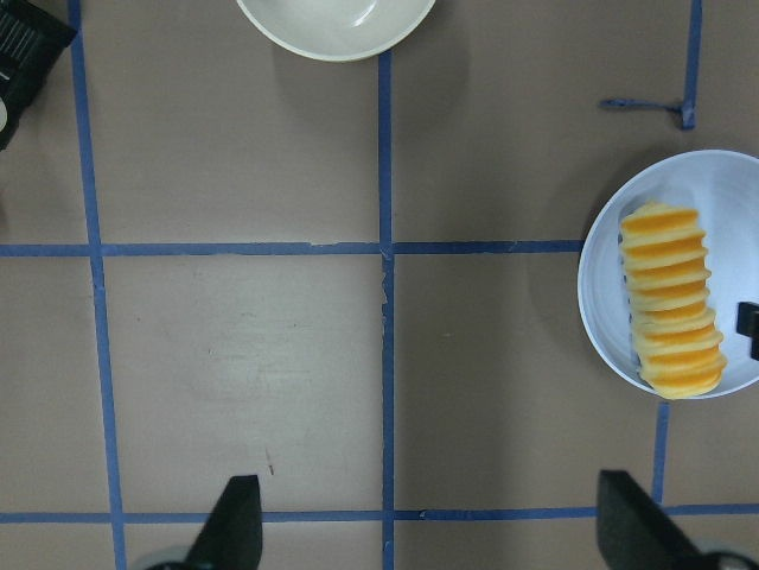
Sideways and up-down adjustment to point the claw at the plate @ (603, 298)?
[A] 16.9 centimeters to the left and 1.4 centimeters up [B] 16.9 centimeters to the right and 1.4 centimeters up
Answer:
[B]
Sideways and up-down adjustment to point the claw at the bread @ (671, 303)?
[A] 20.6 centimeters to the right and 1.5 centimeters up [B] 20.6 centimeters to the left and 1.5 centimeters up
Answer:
[A]
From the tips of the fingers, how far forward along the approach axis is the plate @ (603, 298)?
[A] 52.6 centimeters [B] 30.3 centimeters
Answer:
[B]
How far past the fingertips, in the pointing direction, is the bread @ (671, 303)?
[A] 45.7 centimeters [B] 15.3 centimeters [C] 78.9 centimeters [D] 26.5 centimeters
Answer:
[D]
